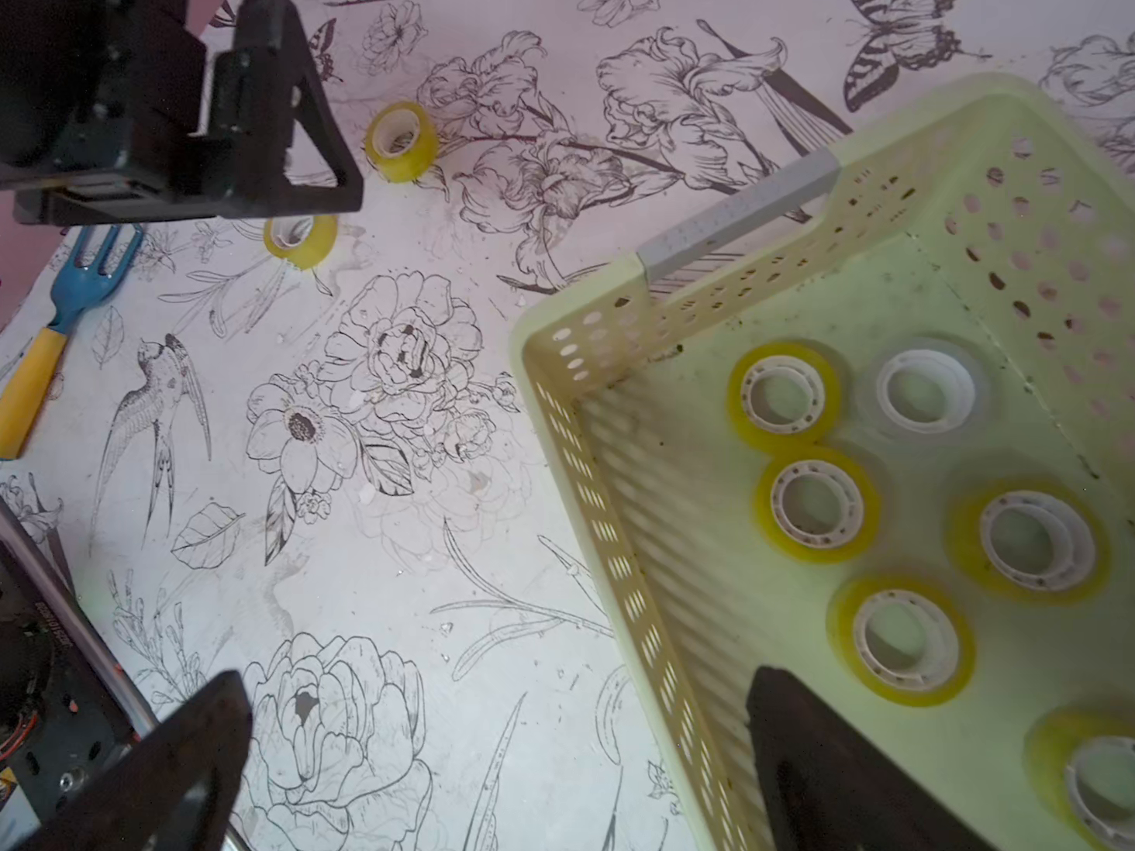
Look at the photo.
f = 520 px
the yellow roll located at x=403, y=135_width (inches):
2
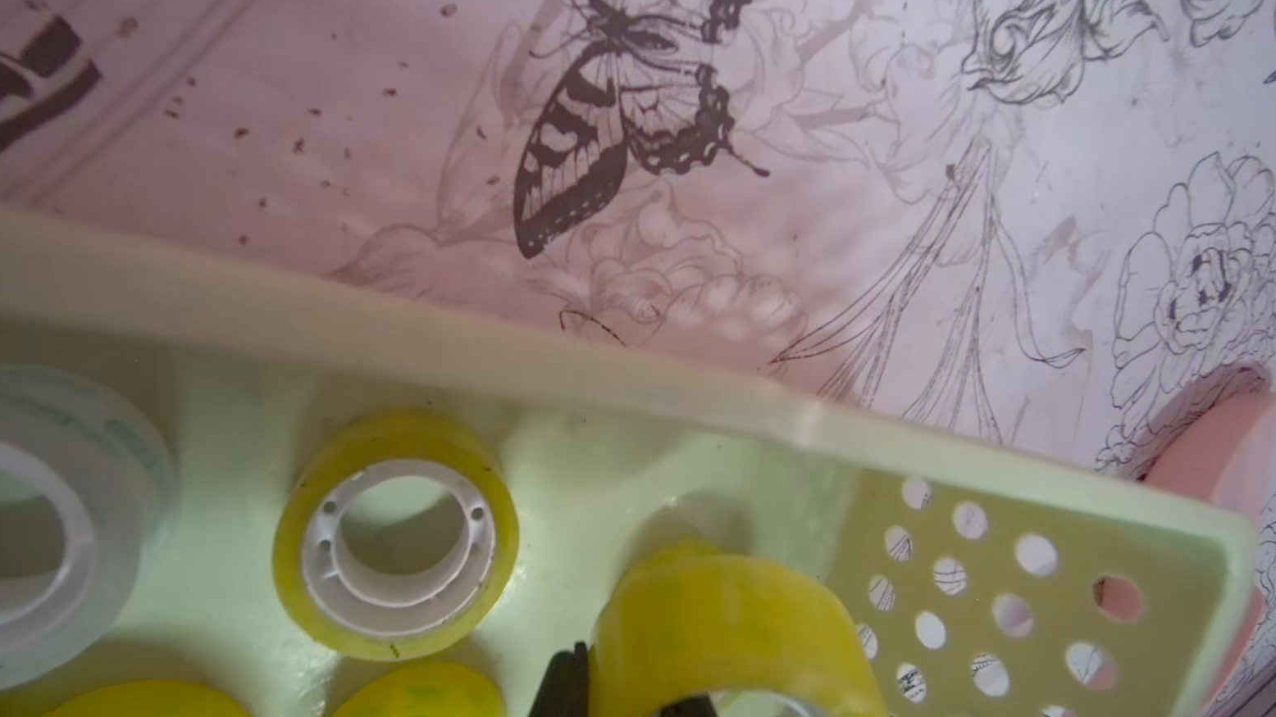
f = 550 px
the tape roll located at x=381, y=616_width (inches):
2
